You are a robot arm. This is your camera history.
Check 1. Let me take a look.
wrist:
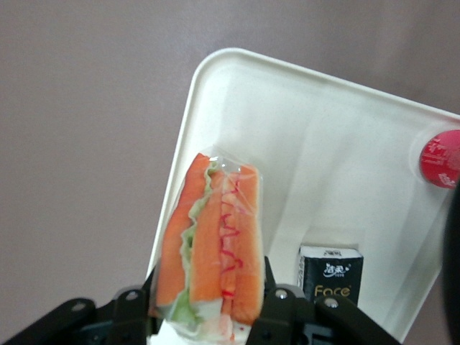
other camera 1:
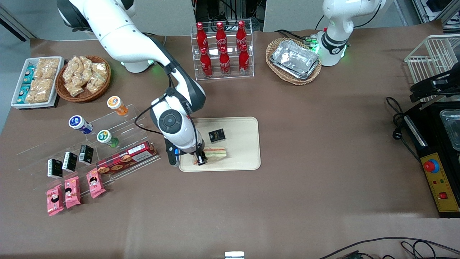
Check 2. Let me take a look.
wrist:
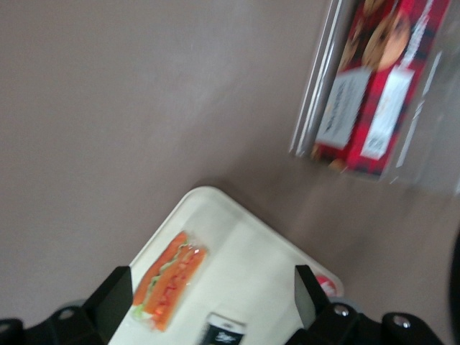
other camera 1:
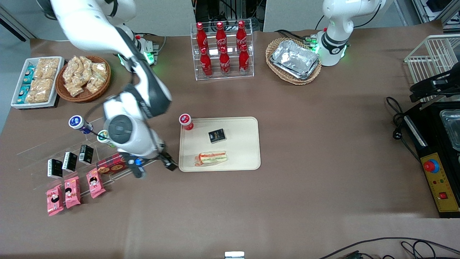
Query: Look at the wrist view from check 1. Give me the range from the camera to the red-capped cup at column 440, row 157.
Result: 224 mm or so.
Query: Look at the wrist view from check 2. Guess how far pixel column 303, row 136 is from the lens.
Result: About 348 mm.
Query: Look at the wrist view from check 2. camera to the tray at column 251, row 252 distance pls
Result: The camera is 375 mm from the tray at column 251, row 252.
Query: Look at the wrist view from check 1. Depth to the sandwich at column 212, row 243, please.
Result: The depth is 119 mm.
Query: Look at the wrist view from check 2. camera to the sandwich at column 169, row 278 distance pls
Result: The sandwich at column 169, row 278 sits about 312 mm away.
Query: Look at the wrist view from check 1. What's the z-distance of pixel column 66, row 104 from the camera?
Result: It's about 238 mm away.
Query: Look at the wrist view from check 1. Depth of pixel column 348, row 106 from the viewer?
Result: Estimated at 233 mm.
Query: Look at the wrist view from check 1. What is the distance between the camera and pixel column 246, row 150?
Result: About 243 mm from the camera.
